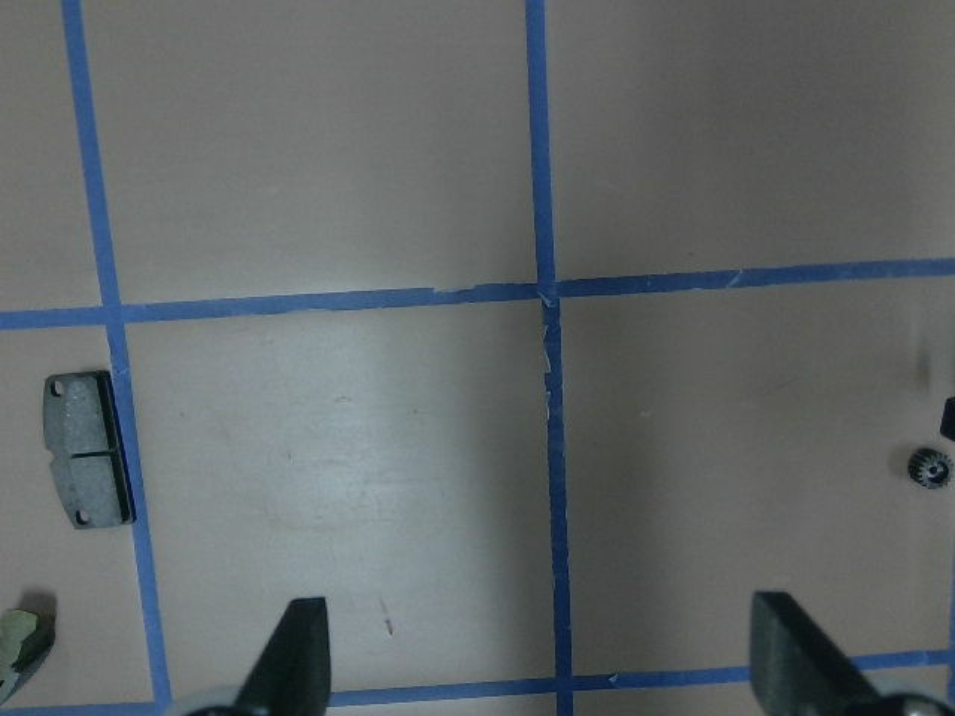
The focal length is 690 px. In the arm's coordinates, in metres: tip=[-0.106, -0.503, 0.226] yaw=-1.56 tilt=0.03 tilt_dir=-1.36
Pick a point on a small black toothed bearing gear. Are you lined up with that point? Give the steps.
Small black toothed bearing gear: pixel (930, 466)
Where the gripper would land: (496, 417)
Error right in the image ≈ 0.250 m
Error up in the image ≈ -0.034 m
Image right, in the arm's axes = (cos(yaw), sin(yaw)) = (cos(-1.56), sin(-1.56)) = (0.011, -1.000)
Image up, in the arm's axes = (-sin(yaw), cos(yaw)) = (1.000, 0.011)
Move = error right * image right + error up * image up = 0.250 * (0.011, -1.000) + (-0.034) * (1.000, 0.011) = (-0.031, -0.250) m
Target = tip + move = (-0.106, -0.503) + (-0.031, -0.250) = (-0.137, -0.753) m
Length of the move = sqrt((-0.031)^2 + (-0.250)^2) = 0.252 m
Lined up (within 0.02 m)? 0.252 >= 0.02, so no
